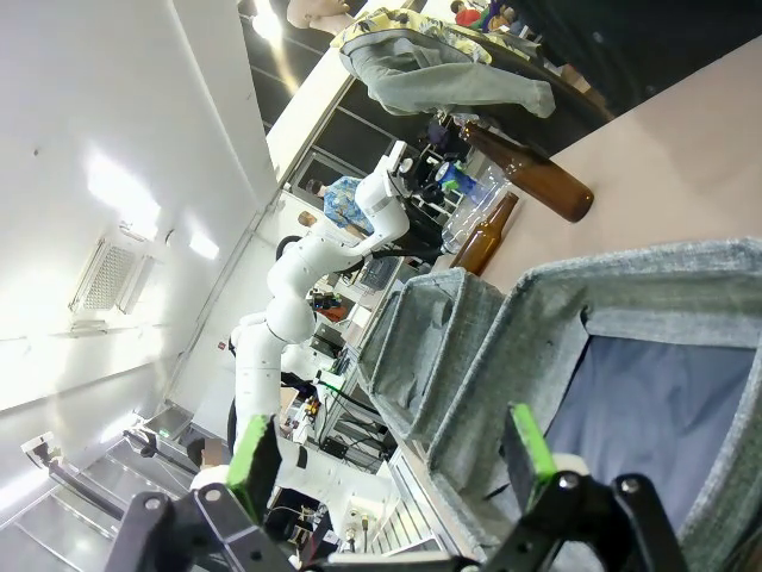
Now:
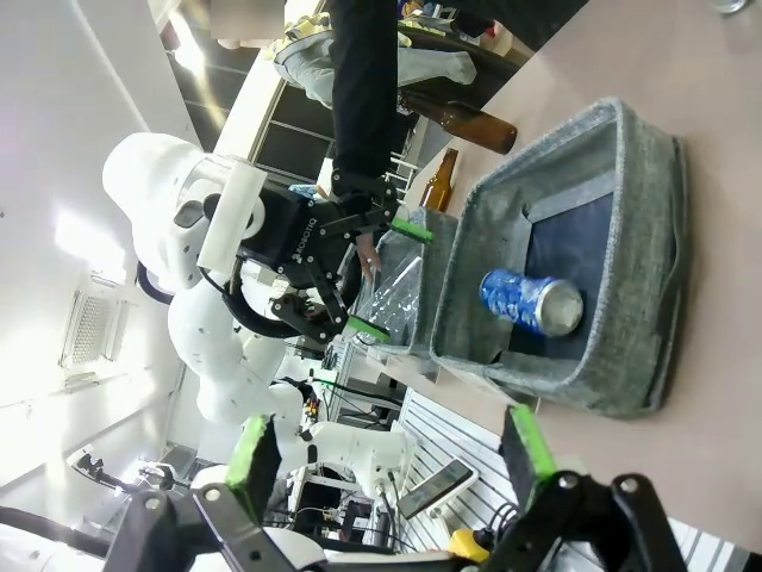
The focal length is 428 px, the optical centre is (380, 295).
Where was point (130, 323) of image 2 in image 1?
[151, 279]
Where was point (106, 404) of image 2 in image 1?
[111, 354]
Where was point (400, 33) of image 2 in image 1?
[481, 48]
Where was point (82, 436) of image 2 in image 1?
[80, 381]
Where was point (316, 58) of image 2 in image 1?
[385, 56]
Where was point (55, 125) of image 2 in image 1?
[109, 70]
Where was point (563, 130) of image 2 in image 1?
[674, 255]
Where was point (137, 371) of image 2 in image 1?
[149, 327]
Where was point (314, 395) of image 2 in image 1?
[317, 396]
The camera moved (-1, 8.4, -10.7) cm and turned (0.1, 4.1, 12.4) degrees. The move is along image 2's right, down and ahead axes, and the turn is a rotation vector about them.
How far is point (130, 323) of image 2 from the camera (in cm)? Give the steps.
Match in image 1: (151, 279)
Lens distortion: too large to triangulate
Estimated depth ≈ 360.7 cm
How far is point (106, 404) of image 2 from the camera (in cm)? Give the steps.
Match in image 1: (111, 354)
Lens distortion: too large to triangulate
Estimated depth ≈ 329.9 cm
